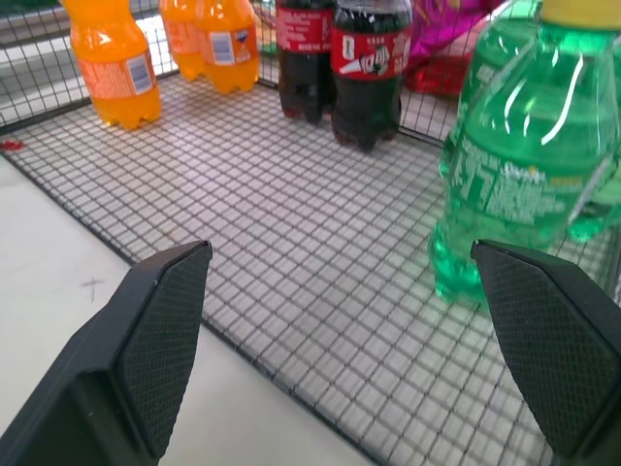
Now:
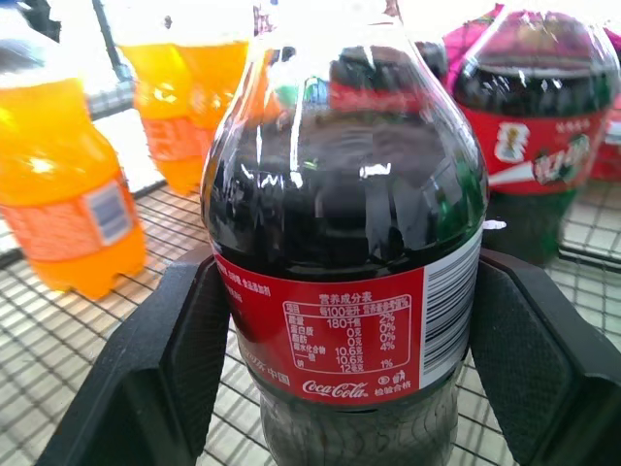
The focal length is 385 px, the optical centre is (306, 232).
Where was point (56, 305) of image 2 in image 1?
[106, 131]
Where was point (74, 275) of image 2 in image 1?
[118, 111]
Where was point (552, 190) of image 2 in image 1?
[372, 78]
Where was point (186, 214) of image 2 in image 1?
[189, 92]
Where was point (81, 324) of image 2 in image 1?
[119, 140]
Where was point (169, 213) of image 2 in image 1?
[178, 90]
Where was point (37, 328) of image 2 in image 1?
[96, 139]
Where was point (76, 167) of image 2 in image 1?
[122, 42]
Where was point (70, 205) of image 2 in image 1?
[118, 65]
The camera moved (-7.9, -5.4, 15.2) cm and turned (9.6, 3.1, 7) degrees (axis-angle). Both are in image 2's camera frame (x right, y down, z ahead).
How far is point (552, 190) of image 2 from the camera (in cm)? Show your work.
Match in image 1: (372, 78)
Lens distortion: small
Without the rotation = (372, 78) rotated by (-9.6, -3.1, -7) degrees = (334, 144)
Parallax in x = 334 - 552 = -218 px
Pixels from centre = 334 - 306 = 28 px
Depth = (focal length · move right - pixels from centre · move ahead) / parallax = (385 · (-7.9) - 28 · 15.2) / (-218) = (-3041.5 - 425.6) / (-218) = -3467.1 / (-218) = 15.9 cm
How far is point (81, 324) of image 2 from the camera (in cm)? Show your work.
Match in image 1: (119, 140)
Lens distortion: small
Without the rotation = (119, 140) rotated by (-9.6, -3.1, -7) degrees = (91, 229)
Parallax in y = 229 - 324 = -95 px
Pixels from centre = 229 - 232 = -3 px
Depth = (focal length · move down - pixels from centre · move ahead) / parallax = (385 · (-5.4) - (-3) · 15.2) / (-95) = (-2079 - (-45.6)) / (-95) = -2033.4 / (-95) = 21.4 cm
